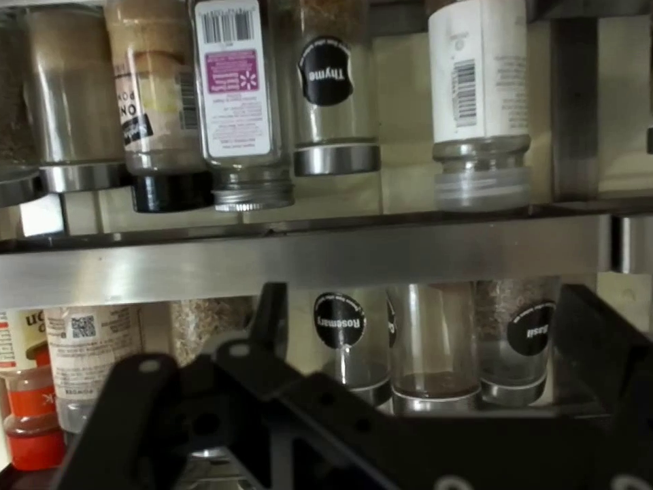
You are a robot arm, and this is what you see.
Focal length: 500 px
the Thyme jar at [337, 94] → the Basil jar at [516, 336] length (m) ... 0.138
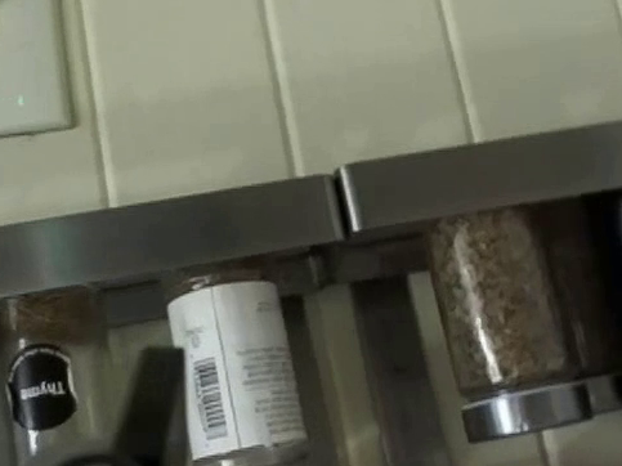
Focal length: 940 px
the shiny metal lid at [527, 412] → the spot at pixel [157, 399] length (m) ... 0.220
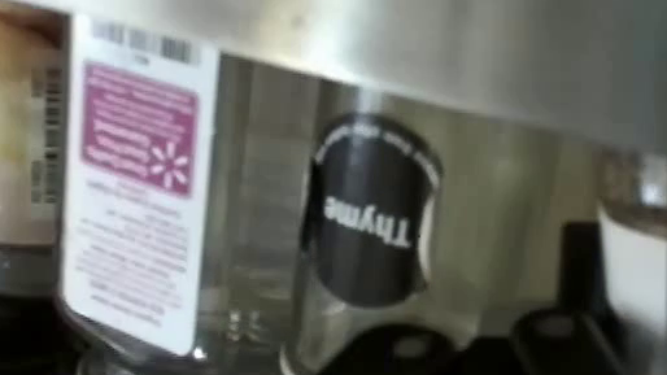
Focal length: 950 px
the spot at pixel [389, 123] → the spot at pixel [454, 271] length (m) ... 0.026
